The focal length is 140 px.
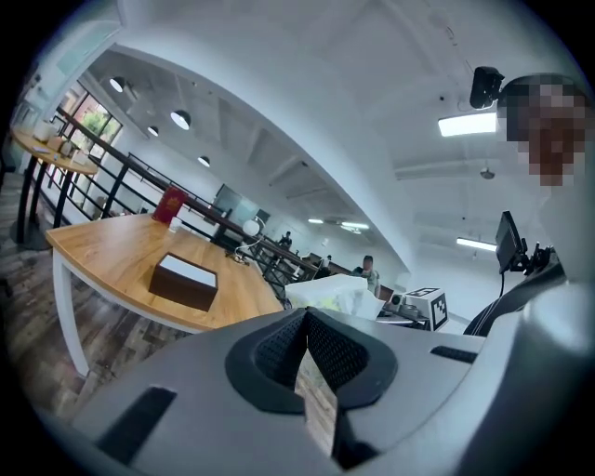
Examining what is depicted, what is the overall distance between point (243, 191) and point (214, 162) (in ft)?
5.93

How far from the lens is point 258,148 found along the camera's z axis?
4.35m

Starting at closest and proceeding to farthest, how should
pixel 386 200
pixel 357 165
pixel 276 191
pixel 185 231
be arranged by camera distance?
pixel 185 231, pixel 357 165, pixel 386 200, pixel 276 191

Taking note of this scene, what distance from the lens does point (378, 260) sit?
4.52m

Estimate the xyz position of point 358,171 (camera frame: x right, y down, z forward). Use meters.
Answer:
(0.941, -1.105, 2.109)

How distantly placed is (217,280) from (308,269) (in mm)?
1585

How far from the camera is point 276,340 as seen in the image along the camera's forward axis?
7.2 cm

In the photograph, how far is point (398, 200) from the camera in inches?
110.92

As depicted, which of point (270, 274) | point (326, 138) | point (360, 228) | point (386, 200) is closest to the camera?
point (326, 138)

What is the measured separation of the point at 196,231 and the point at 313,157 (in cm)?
161.9

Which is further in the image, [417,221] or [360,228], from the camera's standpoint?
[360,228]

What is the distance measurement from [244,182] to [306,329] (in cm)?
659.3

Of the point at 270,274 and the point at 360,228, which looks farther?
the point at 360,228

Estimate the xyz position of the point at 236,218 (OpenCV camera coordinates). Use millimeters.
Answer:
(-2901, -899, 5913)

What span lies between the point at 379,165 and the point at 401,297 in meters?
2.94

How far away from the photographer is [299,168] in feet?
14.40

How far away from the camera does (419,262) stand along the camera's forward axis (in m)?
3.60

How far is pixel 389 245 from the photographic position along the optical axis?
286.2cm

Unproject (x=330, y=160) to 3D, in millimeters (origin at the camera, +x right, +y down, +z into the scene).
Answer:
(405, -1092, 1802)

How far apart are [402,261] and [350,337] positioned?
413.9cm

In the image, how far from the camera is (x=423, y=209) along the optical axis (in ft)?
9.44

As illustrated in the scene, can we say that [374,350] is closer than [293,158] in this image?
Yes

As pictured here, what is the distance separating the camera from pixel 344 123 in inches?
72.59
